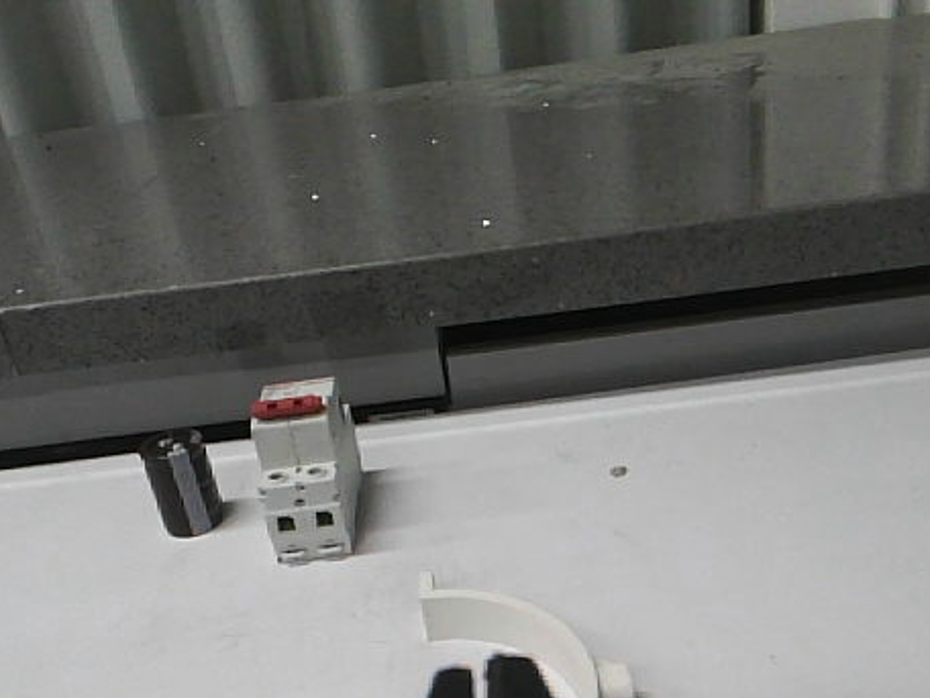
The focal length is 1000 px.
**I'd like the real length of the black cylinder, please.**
2.0 inches

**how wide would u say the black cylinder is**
1.1 inches

